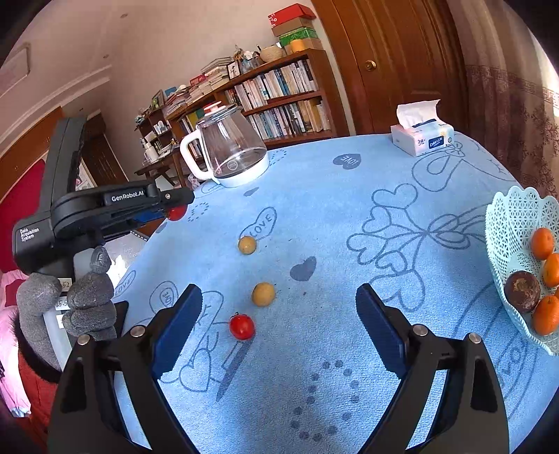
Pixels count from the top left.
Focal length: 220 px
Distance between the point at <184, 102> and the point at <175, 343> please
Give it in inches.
Straight line: 80.7 in.

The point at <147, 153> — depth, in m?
It's 2.100 m away.

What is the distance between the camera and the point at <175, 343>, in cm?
Close to 7.9 cm.

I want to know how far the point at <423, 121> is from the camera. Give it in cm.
Roughly 33.7 cm from the viewpoint.

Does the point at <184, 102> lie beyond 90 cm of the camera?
yes

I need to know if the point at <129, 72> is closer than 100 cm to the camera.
no

